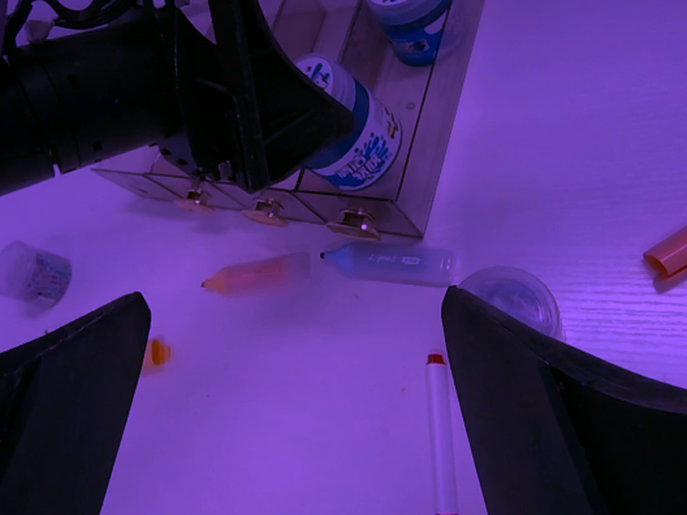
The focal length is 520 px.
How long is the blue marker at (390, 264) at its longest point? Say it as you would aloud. ten centimetres
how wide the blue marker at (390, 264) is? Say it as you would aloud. three centimetres
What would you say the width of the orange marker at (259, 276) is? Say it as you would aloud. three centimetres
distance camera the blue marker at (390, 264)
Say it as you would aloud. thirty-six centimetres
